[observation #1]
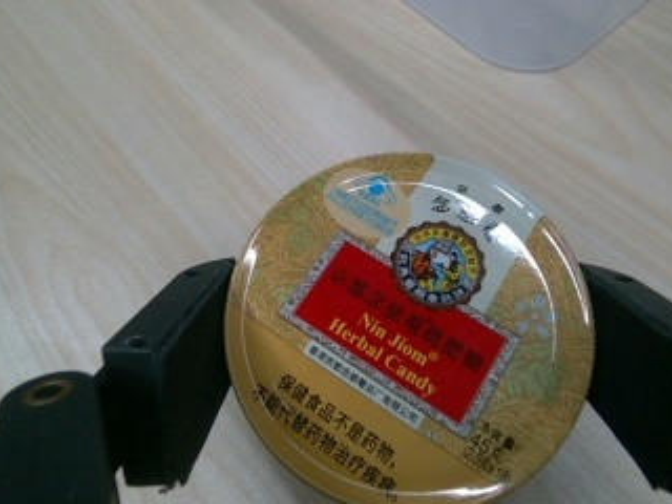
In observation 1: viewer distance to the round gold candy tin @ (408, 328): 0.08 meters.
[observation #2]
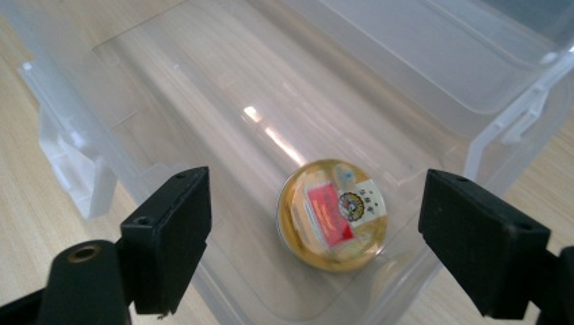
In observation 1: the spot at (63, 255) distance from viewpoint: 0.15 meters.
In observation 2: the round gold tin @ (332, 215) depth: 0.19 meters.
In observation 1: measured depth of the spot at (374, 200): 0.08 meters.
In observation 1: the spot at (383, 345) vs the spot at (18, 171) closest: The spot at (383, 345).
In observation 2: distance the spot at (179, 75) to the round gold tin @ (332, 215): 0.19 meters.
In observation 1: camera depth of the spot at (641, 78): 0.17 meters.
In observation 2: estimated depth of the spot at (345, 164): 0.20 meters.
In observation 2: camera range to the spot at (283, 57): 0.28 meters.
